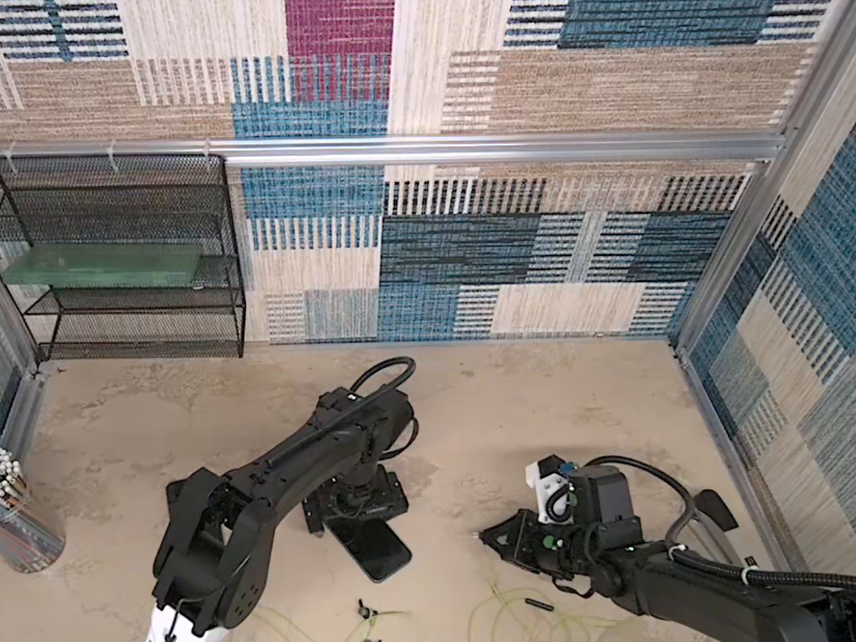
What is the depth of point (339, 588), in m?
0.946
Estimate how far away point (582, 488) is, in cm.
76.0
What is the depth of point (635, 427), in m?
1.118
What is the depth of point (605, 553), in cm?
71.3
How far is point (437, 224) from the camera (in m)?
1.094
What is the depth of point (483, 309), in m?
1.231
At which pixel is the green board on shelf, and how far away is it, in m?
(54, 264), 0.996 m
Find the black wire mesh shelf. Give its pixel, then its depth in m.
(121, 253), 1.102 m
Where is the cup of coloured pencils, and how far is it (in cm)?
(27, 536), 91.2 cm
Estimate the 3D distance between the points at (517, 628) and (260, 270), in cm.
68.6
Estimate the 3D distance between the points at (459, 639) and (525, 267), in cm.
62.7
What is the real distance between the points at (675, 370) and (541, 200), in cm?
40.4
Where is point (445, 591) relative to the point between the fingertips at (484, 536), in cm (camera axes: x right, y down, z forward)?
-5.4, 7.5, -0.6
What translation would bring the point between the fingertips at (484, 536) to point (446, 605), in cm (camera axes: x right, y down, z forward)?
-5.3, 9.3, -0.7
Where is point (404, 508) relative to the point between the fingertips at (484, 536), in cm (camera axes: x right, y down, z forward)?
-10.9, -3.7, 0.7
